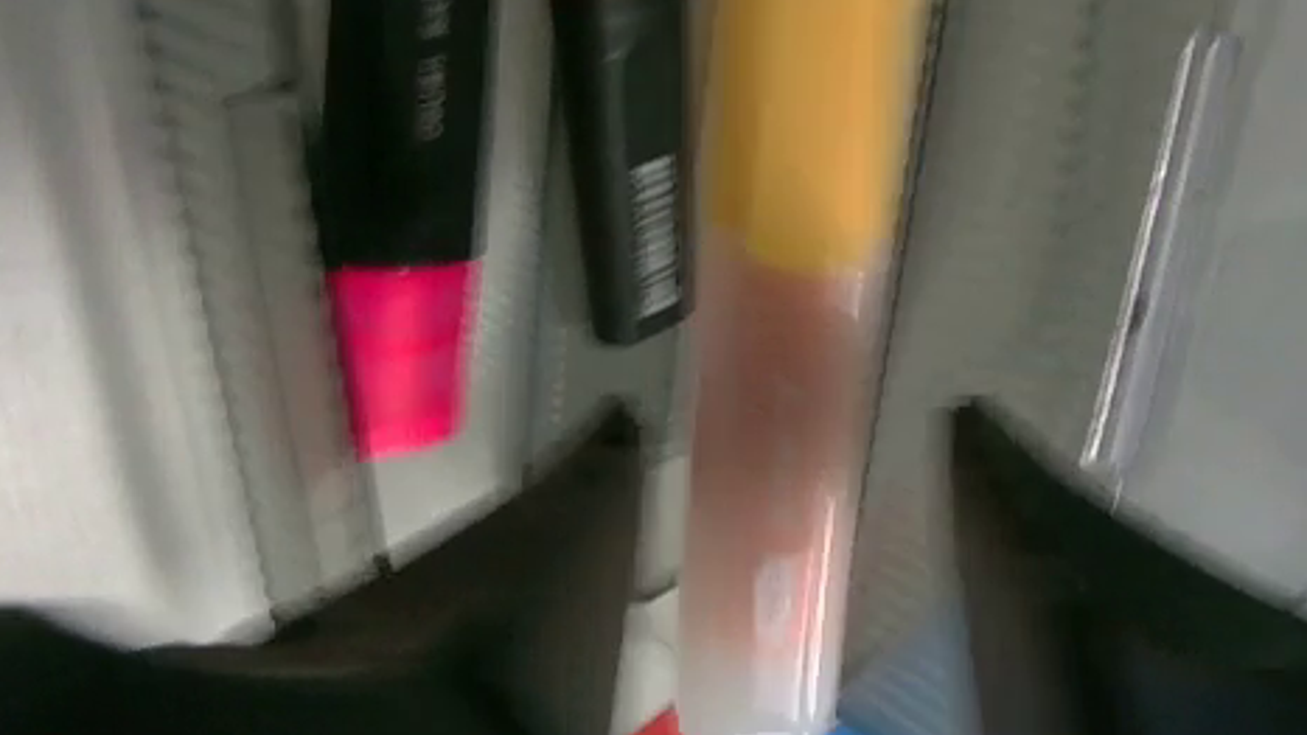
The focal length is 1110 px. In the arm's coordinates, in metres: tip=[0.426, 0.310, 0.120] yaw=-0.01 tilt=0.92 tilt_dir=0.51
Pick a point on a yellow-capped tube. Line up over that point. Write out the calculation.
Yellow-capped tube: at (786, 324)
Spot straight below the gripper: (789, 419)
Gap right in the image ≈ -0.004 m
Gap up in the image ≈ 0.018 m
Image right, in the arm's axes = (cos(yaw), sin(yaw)) = (cos(-0.01), sin(-0.01)) = (1.000, -0.010)
Image up, in the arm's axes = (-sin(yaw), cos(yaw)) = (0.010, 1.000)
Move = gap right × image right + gap up × image up = -0.004 × (1.000, -0.010) + 0.018 × (0.010, 1.000) = (-0.004, 0.018) m
Target = tip + move = (0.426, 0.310) + (-0.004, 0.018) = (0.422, 0.328) m
Length of the move = √((-0.004)² + 0.018²) = 0.018 m
Lined up to begin with (within 0.02 m)? 0.018 < 0.02, so yes
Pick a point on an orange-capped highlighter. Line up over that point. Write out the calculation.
Orange-capped highlighter: at (618, 43)
Spot straight below the gripper: (789, 419)
Gap right in the image ≈ 0.026 m (as if seen from straight overhead; perspective puts the point's pixel left of the landing spot)
Gap up in the image ≈ 0.036 m
Image right, in the arm's axes = (cos(yaw), sin(yaw)) = (cos(-0.01), sin(-0.01)) = (1.000, -0.010)
Image up, in the arm's axes = (-sin(yaw), cos(yaw)) = (0.010, 1.000)
Move = gap right × image right + gap up × image up = 0.026 × (1.000, -0.010) + 0.036 × (0.010, 1.000) = (0.026, 0.036) m
Target = tip + move = (0.426, 0.310) + (0.026, 0.036) = (0.452, 0.346) m
Length of the move = √(0.026² + 0.036²) = 0.044 m
Lined up to begin with (within 0.02 m)? 0.044 ≥ 0.02, so no
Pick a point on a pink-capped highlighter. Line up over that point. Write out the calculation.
Pink-capped highlighter: at (399, 99)
Spot straight below the gripper: (789, 419)
Gap right in the image ≈ -0.013 m
Gap up in the image ≈ 0.035 m
Image right, in the arm's axes = (cos(yaw), sin(yaw)) = (cos(-0.01), sin(-0.01)) = (1.000, -0.010)
Image up, in the arm's axes = (-sin(yaw), cos(yaw)) = (0.010, 1.000)
Move = gap right × image right + gap up × image up = -0.013 × (1.000, -0.010) + 0.035 × (0.010, 1.000) = (-0.013, 0.035) m
Target = tip + move = (0.426, 0.310) + (-0.013, 0.035) = (0.413, 0.345) m
Length of the move = √((-0.013)² + 0.035²) = 0.037 m
Lined up to begin with (within 0.02 m)? 0.037 ≥ 0.02, so no
